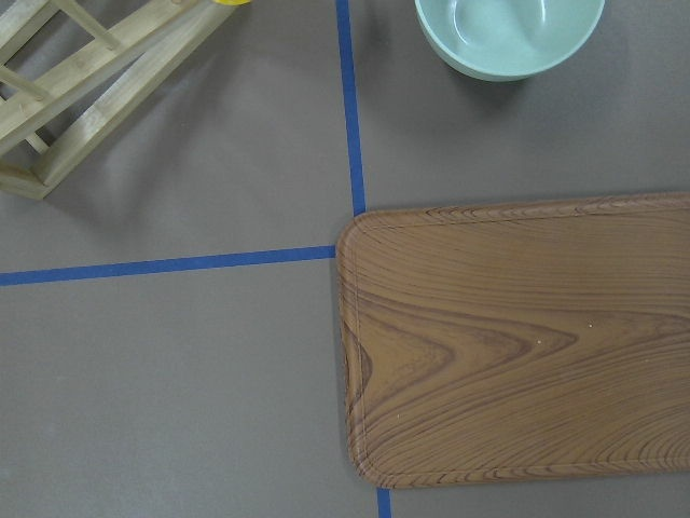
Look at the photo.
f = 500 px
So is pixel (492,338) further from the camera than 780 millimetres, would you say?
No.
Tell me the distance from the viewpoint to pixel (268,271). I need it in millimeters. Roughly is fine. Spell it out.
Four hundred six millimetres.
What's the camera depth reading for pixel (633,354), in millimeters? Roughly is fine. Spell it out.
Three hundred ninety-one millimetres.
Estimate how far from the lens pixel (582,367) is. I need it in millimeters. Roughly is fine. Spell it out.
Three hundred ninety-one millimetres.
